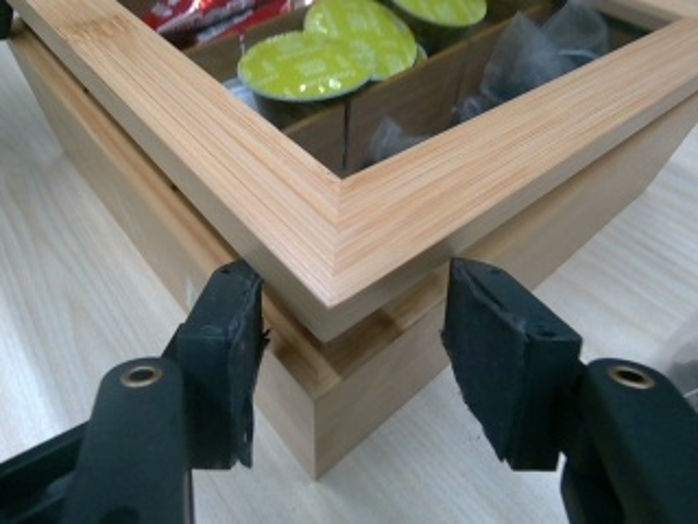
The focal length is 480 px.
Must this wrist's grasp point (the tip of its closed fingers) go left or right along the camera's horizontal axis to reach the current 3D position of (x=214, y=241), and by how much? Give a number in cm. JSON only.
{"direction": "left", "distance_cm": 3.4}

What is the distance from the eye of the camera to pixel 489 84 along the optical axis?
0.663 feet

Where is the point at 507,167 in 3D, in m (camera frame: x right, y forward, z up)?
(0.036, 0.111, 0.022)

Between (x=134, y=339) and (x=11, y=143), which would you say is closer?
(x=134, y=339)

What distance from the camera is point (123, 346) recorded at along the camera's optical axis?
0.623ft

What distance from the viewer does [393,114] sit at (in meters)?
0.20

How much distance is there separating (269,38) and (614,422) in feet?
0.60

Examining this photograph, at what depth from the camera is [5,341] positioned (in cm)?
18.8

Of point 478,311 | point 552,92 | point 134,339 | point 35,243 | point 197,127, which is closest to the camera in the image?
point 478,311

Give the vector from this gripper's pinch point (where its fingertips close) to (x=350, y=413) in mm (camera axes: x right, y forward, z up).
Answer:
(0, 8, -32)

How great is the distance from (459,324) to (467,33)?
0.18 metres

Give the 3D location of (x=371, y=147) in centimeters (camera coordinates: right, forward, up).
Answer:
(0.9, 19.7, 4.7)

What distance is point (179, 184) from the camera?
113mm

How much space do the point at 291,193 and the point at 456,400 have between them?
124mm

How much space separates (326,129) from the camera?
0.17 meters

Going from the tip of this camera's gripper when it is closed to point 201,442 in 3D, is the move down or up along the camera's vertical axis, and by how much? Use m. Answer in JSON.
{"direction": "down", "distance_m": 0.022}

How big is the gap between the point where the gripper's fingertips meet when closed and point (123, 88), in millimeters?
82

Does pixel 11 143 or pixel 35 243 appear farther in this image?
pixel 11 143

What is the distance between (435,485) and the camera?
0.17 m

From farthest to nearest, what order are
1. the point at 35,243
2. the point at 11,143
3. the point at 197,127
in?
the point at 11,143
the point at 35,243
the point at 197,127

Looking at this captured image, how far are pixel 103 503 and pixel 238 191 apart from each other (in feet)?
0.21

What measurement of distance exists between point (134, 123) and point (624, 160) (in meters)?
0.17

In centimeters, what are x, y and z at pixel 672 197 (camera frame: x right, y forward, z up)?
(17.1, 26.3, 3.4)

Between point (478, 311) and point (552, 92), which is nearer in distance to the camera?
point (478, 311)

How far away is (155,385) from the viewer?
6.2 centimetres

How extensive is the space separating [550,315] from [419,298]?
3.2cm

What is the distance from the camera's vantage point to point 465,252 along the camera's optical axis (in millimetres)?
120
